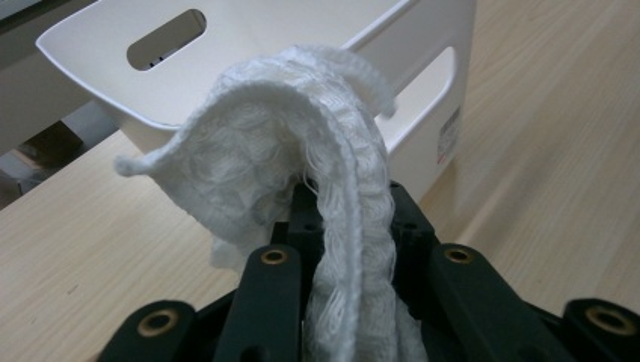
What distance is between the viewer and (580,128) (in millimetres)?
240

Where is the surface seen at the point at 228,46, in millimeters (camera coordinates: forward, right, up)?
(322, -90, 134)

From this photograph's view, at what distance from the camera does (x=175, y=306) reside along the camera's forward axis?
0.198ft

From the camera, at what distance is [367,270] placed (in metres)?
0.07

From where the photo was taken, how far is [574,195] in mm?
208

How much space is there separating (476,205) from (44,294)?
35.2cm

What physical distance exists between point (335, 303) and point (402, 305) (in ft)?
0.07

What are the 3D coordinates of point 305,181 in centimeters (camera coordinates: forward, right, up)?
(9.8, -0.4, 0.0)

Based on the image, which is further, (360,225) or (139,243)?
(139,243)

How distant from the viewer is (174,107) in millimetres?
310

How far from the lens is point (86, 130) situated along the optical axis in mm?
1826

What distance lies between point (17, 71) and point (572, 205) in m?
1.73

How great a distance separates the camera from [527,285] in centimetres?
18.2

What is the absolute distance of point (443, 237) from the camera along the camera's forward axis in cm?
21.3

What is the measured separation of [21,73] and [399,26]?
5.511 ft

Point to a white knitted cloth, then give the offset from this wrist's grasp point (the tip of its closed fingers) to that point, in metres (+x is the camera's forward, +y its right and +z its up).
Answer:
(302, 172), offset (-0.017, -0.015, 0.010)

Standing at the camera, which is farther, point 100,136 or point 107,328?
point 100,136

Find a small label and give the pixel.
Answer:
(452, 136)

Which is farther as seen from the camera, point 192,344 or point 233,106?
point 233,106
